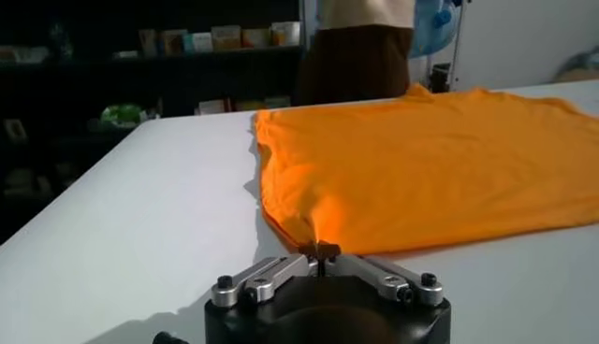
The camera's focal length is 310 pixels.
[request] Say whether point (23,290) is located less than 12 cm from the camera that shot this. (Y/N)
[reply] N
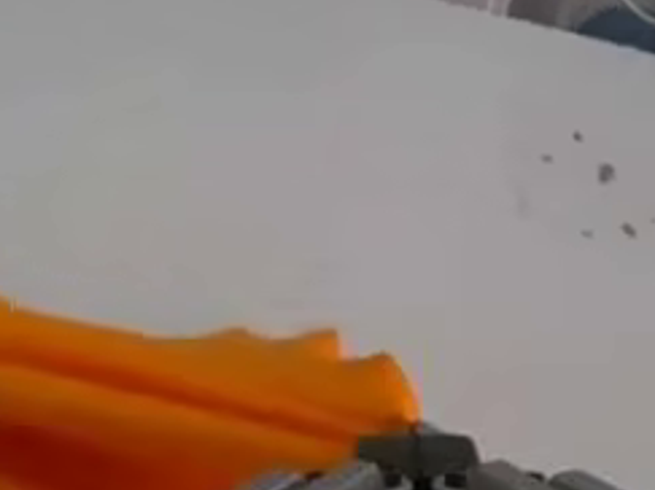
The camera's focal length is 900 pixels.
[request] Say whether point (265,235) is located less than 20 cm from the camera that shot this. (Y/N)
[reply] N
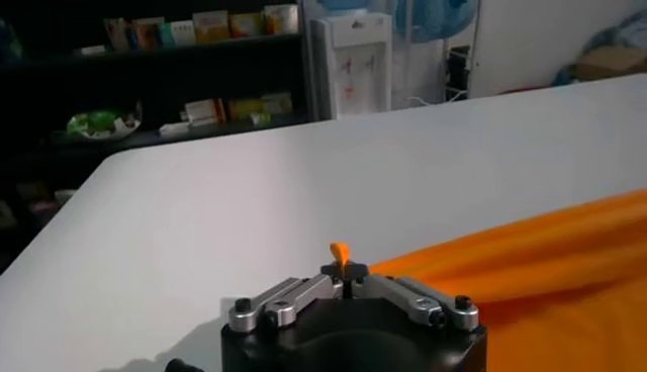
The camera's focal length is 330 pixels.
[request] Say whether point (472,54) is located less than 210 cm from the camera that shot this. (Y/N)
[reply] Y
